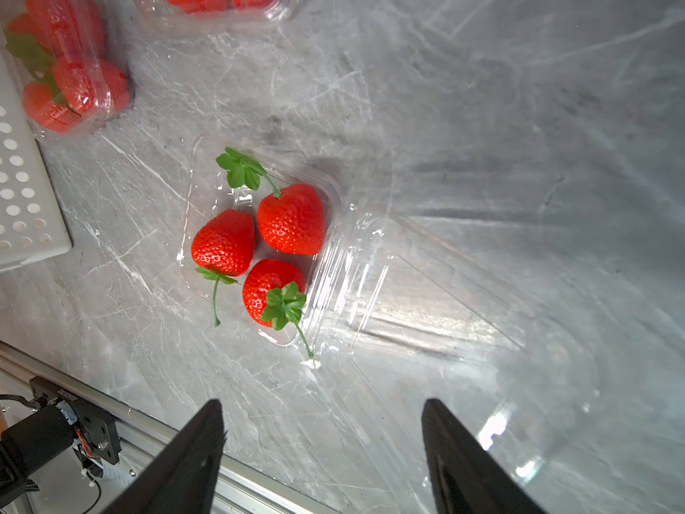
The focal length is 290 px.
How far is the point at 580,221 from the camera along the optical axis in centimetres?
13.4

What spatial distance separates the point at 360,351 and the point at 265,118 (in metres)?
0.152

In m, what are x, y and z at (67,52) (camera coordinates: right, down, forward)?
(-0.180, -0.124, 0.173)

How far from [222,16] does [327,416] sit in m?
0.261

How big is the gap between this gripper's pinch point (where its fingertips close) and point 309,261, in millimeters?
105

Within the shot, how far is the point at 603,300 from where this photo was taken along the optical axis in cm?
13.8

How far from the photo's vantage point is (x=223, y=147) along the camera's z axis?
0.192m

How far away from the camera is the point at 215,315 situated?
232 mm

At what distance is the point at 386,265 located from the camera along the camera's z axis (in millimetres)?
171

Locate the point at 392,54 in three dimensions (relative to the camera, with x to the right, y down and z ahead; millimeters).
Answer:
(24, -94, 143)

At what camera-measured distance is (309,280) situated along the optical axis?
19.3cm

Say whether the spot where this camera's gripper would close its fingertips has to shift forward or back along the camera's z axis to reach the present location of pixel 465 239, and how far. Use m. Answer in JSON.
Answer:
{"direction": "forward", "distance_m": 0.056}

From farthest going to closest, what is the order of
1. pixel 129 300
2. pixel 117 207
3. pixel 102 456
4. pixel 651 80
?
pixel 102 456 → pixel 129 300 → pixel 117 207 → pixel 651 80

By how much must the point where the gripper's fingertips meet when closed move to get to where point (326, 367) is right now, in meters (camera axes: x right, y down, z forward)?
(-0.006, 0.024, 0.110)

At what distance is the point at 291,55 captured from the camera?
0.527 feet

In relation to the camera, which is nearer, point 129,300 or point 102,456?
point 129,300

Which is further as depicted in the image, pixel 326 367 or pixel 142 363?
pixel 142 363

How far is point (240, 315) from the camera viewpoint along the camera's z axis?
225mm

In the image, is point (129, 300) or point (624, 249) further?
point (129, 300)

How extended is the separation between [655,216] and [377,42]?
14.0 cm

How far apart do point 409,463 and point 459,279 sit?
0.126m

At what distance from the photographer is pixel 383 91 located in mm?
149

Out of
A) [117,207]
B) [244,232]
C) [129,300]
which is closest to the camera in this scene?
[244,232]

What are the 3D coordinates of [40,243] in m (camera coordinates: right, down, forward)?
(-0.301, -0.013, 0.266)

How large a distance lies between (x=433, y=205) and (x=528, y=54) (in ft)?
0.226

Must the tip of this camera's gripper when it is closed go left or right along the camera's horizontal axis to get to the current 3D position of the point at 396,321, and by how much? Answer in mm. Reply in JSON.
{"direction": "right", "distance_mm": 38}

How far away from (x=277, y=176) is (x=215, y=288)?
0.309 feet
